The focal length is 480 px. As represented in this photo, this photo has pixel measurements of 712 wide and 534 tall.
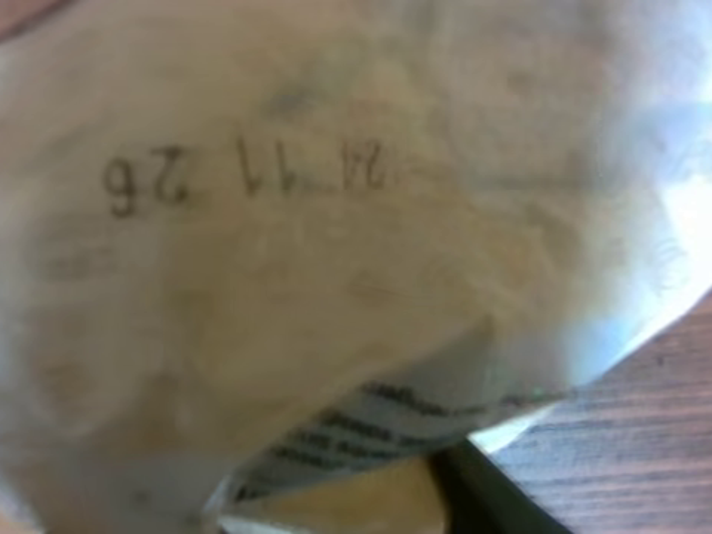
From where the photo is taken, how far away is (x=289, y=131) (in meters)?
0.08

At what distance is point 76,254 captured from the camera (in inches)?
3.34

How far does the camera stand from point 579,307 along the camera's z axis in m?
0.09

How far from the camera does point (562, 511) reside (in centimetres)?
11.7

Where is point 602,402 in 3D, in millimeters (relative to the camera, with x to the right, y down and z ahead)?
(50, 28, 103)

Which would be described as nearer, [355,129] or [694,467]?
[355,129]

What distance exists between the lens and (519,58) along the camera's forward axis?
0.239 feet

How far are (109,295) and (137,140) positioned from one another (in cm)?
3.0

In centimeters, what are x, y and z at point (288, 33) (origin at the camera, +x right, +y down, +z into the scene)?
(-1.0, -3.5, 7.2)

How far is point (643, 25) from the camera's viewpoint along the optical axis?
72mm

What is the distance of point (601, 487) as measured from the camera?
4.45 inches

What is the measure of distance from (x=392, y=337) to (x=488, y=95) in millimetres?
43

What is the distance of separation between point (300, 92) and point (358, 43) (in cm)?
1.1

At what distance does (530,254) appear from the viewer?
8.5 cm

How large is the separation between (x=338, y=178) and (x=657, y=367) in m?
0.07

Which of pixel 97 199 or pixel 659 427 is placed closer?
pixel 97 199

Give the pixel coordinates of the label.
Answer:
[353, 430]
